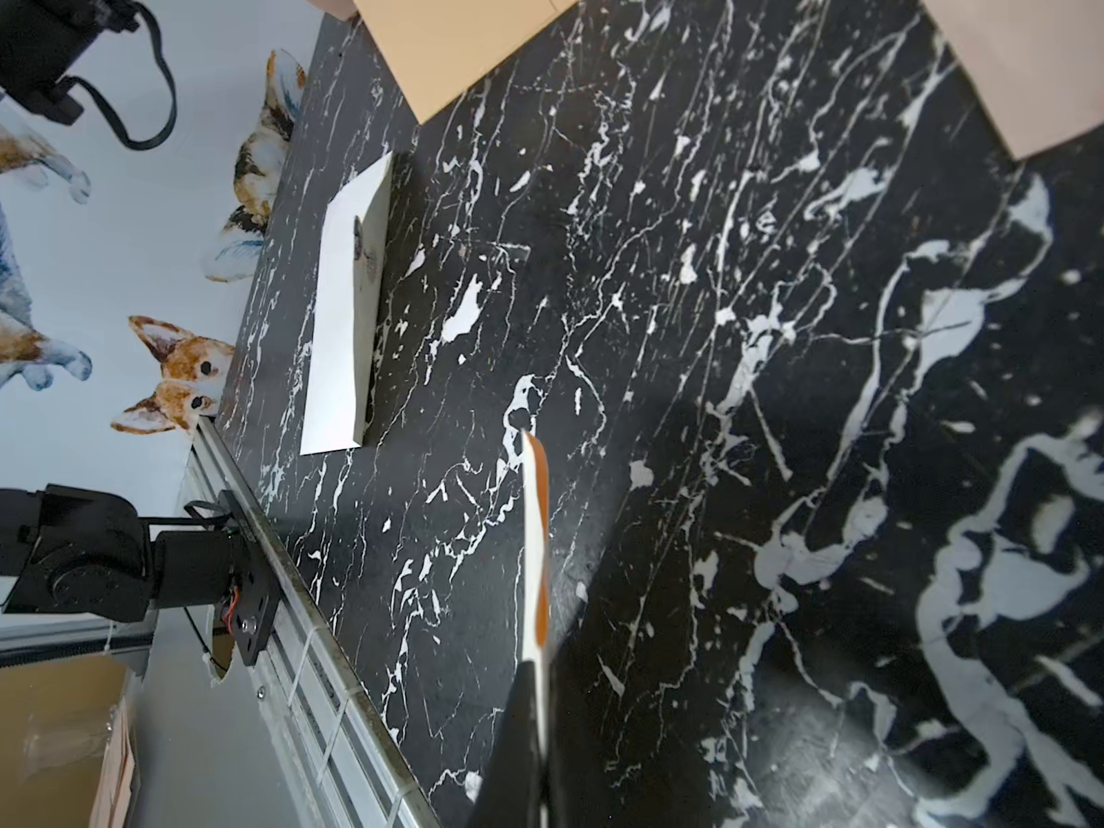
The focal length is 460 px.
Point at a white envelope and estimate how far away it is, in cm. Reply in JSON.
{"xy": [368, 205], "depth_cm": 32.5}
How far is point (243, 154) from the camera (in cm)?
61.0
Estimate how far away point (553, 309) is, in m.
0.224
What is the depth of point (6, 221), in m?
0.494
